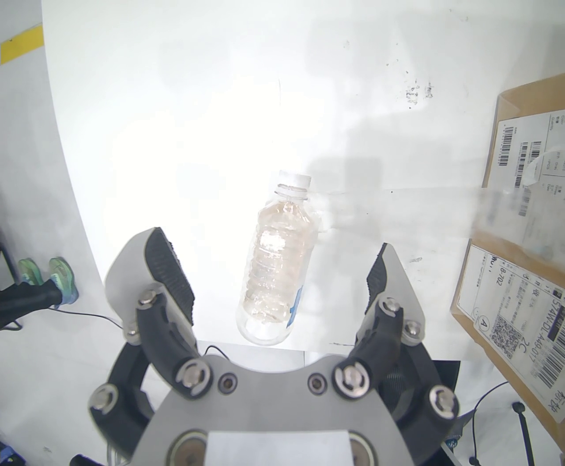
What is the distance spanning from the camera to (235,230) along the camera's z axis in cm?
25.5

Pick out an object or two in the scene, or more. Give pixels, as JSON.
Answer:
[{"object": "clear plastic bottle", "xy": [276, 260]}, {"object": "box", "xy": [521, 264]}]

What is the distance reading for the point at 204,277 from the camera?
285mm

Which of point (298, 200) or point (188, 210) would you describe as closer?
point (298, 200)

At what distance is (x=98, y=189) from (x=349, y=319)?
369 millimetres

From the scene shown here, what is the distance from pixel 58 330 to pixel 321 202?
6.470 ft

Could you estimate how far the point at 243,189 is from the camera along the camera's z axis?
23.7cm

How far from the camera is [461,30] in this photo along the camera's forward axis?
160 millimetres

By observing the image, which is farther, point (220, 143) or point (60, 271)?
point (60, 271)

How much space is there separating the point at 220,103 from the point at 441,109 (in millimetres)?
213

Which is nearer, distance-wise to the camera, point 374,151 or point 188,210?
point 374,151

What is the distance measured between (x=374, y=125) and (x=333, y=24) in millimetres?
96

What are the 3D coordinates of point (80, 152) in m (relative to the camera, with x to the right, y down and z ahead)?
(-0.245, -0.105, 0.251)

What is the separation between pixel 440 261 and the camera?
23.0cm

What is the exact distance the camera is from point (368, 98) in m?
0.191

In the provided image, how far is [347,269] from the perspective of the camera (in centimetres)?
25.0

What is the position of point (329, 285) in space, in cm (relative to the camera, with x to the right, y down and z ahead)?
(6.8, 6.1, 26.0)

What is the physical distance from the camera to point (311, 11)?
174mm
